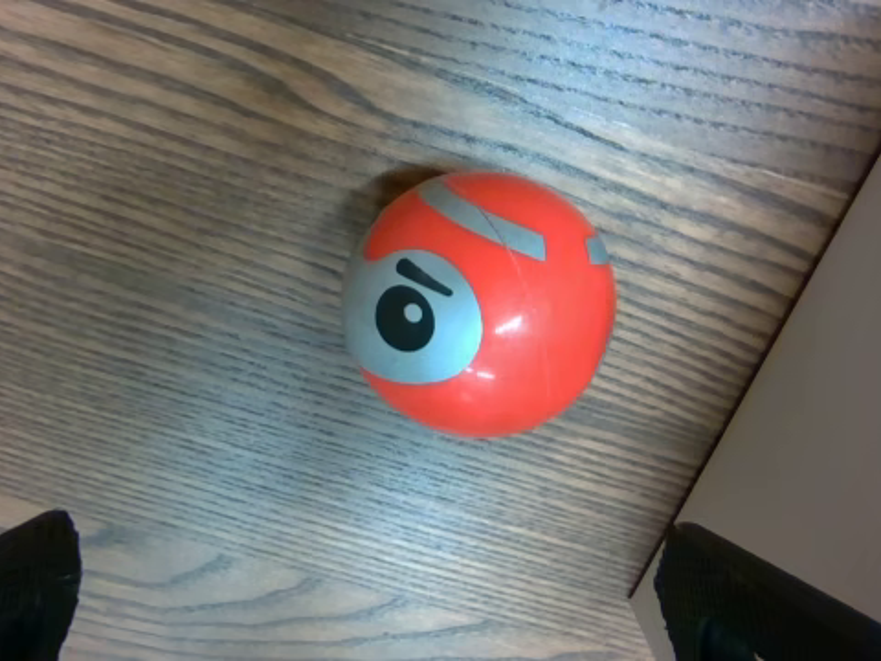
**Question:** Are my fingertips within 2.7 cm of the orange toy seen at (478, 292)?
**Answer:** No

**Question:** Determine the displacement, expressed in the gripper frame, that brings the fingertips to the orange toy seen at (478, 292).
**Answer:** Right 2.0 cm, up 3.2 cm and forward 2.8 cm

